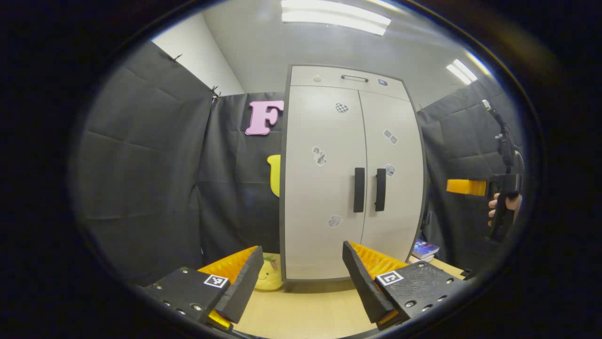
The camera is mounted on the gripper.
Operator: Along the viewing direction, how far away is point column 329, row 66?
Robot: About 49.4 centimeters.
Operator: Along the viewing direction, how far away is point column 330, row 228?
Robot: About 45.3 centimeters.
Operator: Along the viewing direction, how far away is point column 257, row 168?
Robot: About 100.5 centimeters.
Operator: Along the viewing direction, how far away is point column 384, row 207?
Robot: About 41.7 centimeters.
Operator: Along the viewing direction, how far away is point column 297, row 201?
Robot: About 46.2 centimeters.
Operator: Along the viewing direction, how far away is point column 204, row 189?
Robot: About 92.7 centimeters.
